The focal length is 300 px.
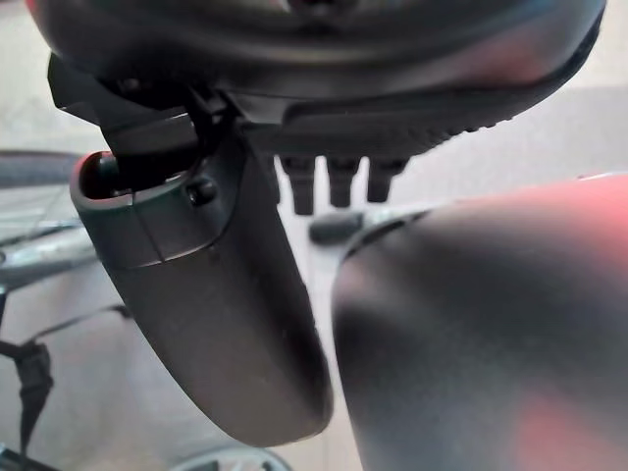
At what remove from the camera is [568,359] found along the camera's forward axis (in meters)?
0.07

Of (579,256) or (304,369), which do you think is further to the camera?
(304,369)

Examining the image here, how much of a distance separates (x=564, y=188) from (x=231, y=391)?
9.2 centimetres

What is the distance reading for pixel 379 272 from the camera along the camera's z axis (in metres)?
0.07

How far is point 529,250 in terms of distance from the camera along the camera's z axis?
0.208ft

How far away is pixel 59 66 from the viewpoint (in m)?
0.04

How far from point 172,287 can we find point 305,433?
0.06 m

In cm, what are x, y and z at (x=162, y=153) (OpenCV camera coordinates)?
(-2.7, -1.6, 5.2)

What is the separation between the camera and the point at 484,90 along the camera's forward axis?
55mm

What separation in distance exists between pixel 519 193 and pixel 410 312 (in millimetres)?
38

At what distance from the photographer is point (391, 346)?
7.1 cm

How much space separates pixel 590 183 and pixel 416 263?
0.04m

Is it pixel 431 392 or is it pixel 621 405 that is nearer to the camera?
pixel 621 405

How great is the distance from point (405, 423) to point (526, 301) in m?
0.05

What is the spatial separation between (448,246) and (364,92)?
0.135 ft

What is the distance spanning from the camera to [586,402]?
0.06 meters

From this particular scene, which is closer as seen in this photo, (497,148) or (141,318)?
(141,318)

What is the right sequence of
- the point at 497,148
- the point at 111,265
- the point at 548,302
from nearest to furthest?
the point at 111,265, the point at 548,302, the point at 497,148

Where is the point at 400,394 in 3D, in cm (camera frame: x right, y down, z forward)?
(2.0, 3.5, 6.9)

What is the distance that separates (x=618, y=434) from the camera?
0.200 feet

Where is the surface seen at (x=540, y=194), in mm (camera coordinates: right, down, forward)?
(51, -11, 67)

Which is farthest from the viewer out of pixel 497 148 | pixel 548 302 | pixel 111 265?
pixel 497 148

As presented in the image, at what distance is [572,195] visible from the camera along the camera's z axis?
6.3 cm
